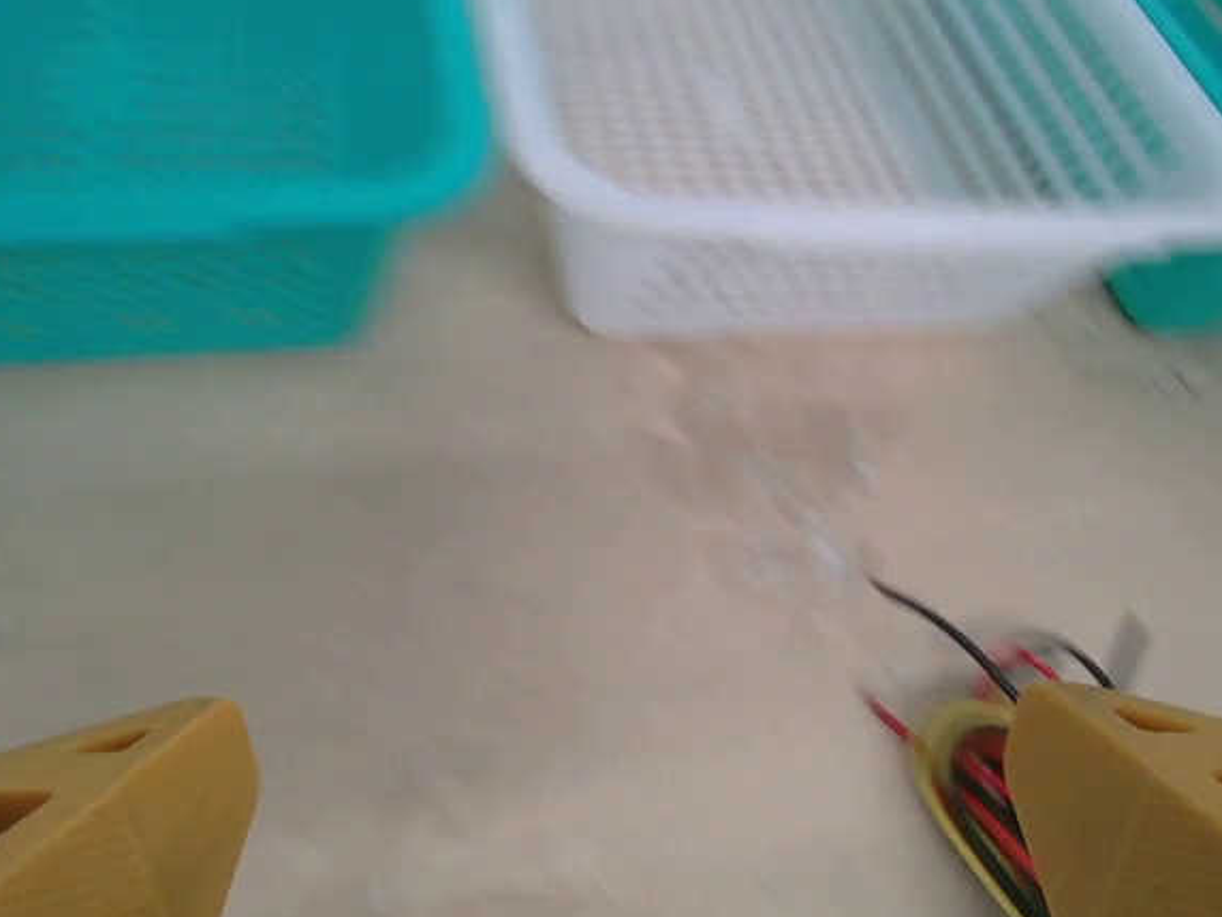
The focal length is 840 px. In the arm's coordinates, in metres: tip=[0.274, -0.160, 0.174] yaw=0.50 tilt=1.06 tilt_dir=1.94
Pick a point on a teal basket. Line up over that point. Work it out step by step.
Teal basket: pixel (199, 107)
Going straight down, the gripper lands at: (484, 867)
Offset right in the image ≈ -0.143 m
Offset up in the image ≈ 0.267 m
Image right, in the arm's axes = (cos(yaw), sin(yaw)) = (cos(0.50), sin(0.50)) = (0.878, 0.479)
Image up, in the arm's axes = (-sin(yaw), cos(yaw)) = (-0.479, 0.878)
Move = offset right * image right + offset up * image up = -0.143 * (0.878, 0.479) + 0.267 * (-0.479, 0.878) = (-0.253, 0.166) m
Target = tip + move = (0.274, -0.160) + (-0.253, 0.166) = (0.021, 0.006) m
Distance to move = sqrt((-0.253)^2 + 0.166^2) = 0.303 m
Lined up before moving (within 0.02 m)? 0.303 >= 0.02, so no
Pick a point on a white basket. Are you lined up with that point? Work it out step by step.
White basket: pixel (787, 122)
Going straight down, the gripper lands at: (484, 867)
Offset right in the image ≈ 0.114 m
Offset up in the image ≈ 0.325 m
Image right, in the arm's axes = (cos(yaw), sin(yaw)) = (cos(0.50), sin(0.50)) = (0.878, 0.479)
Image up, in the arm's axes = (-sin(yaw), cos(yaw)) = (-0.479, 0.878)
Move = offset right * image right + offset up * image up = 0.114 * (0.878, 0.479) + 0.325 * (-0.479, 0.878) = (-0.056, 0.340) m
Target = tip + move = (0.274, -0.160) + (-0.056, 0.340) = (0.218, 0.180) m
Distance to move = sqrt((-0.056)^2 + 0.340^2) = 0.345 m
Lined up (within 0.02 m)? 0.345 >= 0.02, so no
